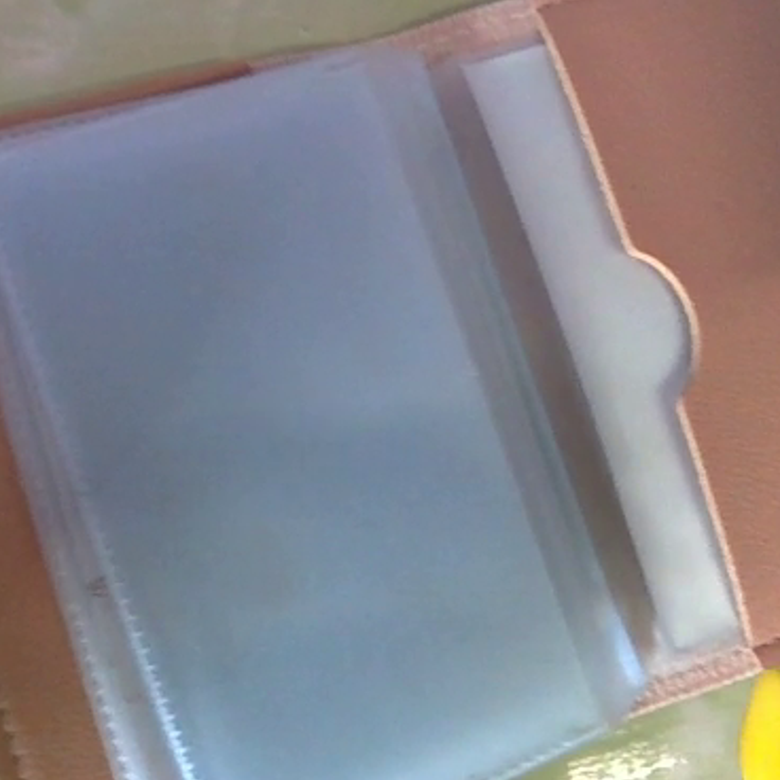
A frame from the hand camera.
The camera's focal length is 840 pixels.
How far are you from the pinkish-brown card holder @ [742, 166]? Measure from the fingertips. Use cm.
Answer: I estimate 10.2cm.
